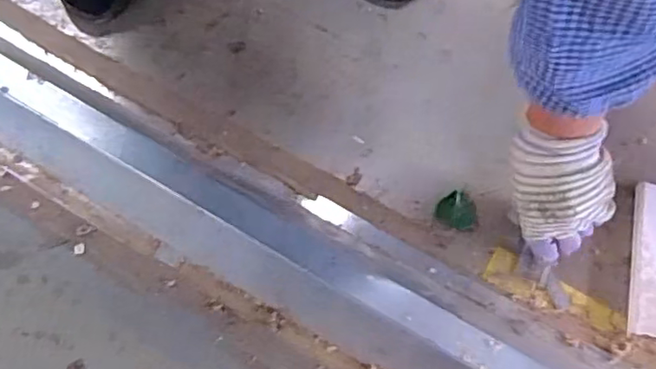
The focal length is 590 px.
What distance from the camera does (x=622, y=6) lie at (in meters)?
0.335

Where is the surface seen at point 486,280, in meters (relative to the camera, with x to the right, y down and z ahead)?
(0.142, 0.088, 0.549)

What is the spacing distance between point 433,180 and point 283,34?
22.5cm

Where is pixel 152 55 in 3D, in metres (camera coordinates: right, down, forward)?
(-0.185, -0.134, 0.606)

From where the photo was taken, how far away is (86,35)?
23.75 inches

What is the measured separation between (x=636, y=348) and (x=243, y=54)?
0.462 metres

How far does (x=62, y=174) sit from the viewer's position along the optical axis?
52.4 centimetres

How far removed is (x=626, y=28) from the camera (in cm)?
34.7

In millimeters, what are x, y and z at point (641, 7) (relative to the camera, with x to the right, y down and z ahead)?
(165, -94, 336)

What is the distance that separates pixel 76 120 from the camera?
1.690 feet

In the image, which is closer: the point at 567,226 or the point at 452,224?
the point at 567,226

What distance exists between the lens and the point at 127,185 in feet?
1.684

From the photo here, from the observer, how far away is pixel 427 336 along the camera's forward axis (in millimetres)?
471

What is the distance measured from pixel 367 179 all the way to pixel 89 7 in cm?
35.1

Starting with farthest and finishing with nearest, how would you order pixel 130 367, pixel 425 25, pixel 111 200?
pixel 425 25
pixel 111 200
pixel 130 367

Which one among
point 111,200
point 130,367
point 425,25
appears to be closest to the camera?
point 130,367

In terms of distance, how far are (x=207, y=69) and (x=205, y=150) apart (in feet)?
0.325

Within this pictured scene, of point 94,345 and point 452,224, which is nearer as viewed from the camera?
point 94,345

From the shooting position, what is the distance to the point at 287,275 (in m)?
0.490

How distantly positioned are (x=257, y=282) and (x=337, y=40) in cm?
28.4

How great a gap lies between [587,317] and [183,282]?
0.361 m

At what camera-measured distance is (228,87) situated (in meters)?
0.595
